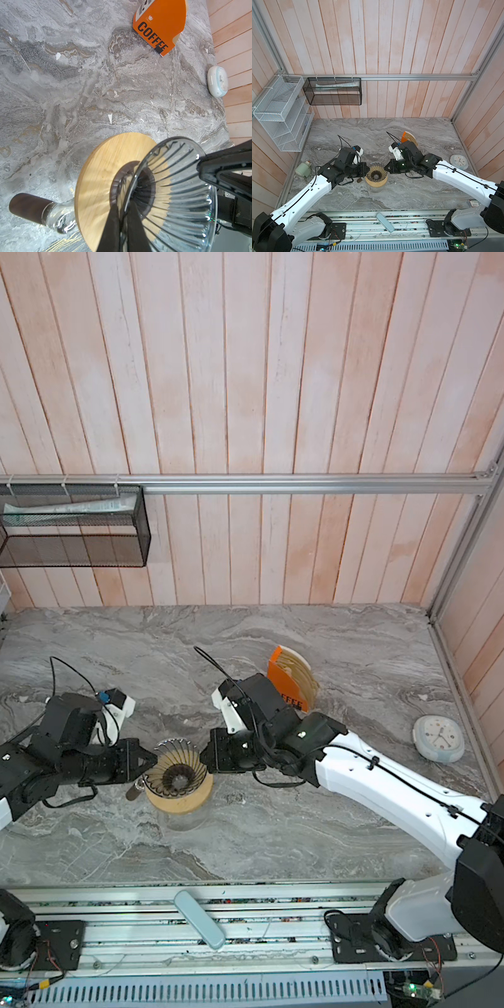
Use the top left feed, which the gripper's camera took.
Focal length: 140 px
Question: Would you say the orange COFFEE stand seen at (161, 25) sits under 200 millimetres away from the camera? True or false?
Answer: false

Question: farther from camera: point (196, 185) or point (8, 90)?
Answer: point (8, 90)

Question: Looking from the camera, how much further away is point (14, 115) than the cone seen at (176, 196), in millimeters?
Answer: 46 millimetres

Question: How far away does point (239, 64) sit from the point where this was shot, in millimeters?
Answer: 594 millimetres

Question: I want to know how far point (53, 135) is from the camera. In millimeters, please.
Answer: 219 millimetres

Question: Checking: how far is the cone seen at (176, 196) from the orange COFFEE stand seen at (161, 25), in millimeters?
Answer: 324 millimetres

